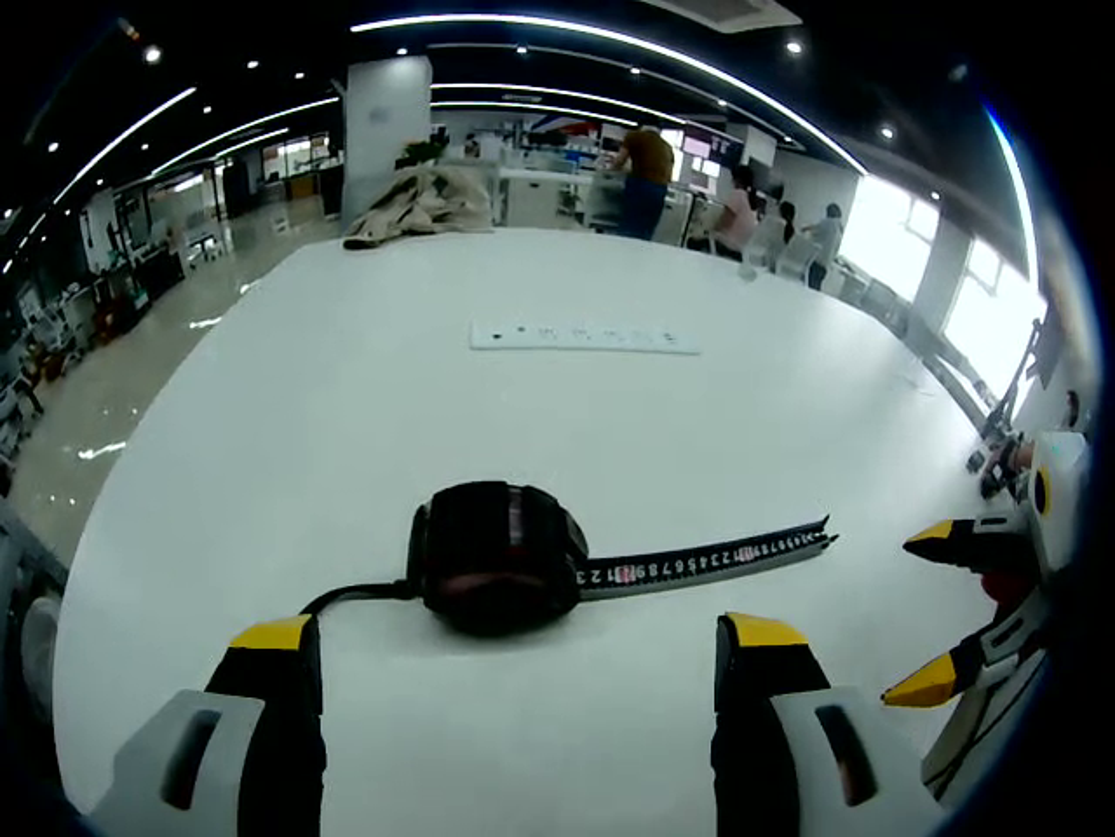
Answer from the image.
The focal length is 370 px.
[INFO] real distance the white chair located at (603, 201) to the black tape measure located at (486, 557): 333.0 centimetres
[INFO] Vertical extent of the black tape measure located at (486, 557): 8.4 centimetres
